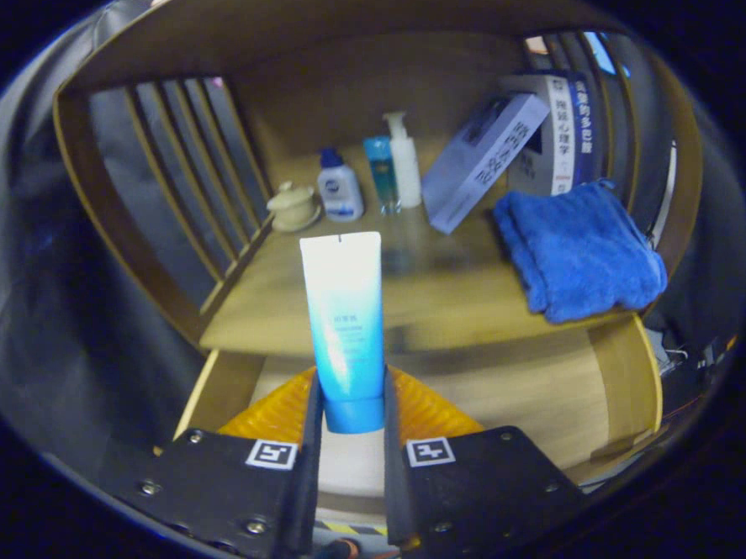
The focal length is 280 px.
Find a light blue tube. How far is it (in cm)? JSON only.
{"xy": [342, 257], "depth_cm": 11.4}
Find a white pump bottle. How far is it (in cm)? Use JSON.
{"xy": [402, 145], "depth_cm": 37.7}
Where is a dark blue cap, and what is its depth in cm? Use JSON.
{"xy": [331, 160], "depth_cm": 38.1}
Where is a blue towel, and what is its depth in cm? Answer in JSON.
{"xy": [585, 259], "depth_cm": 18.1}
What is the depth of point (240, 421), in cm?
8.1
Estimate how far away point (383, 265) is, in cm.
33.3
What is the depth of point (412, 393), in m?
0.108
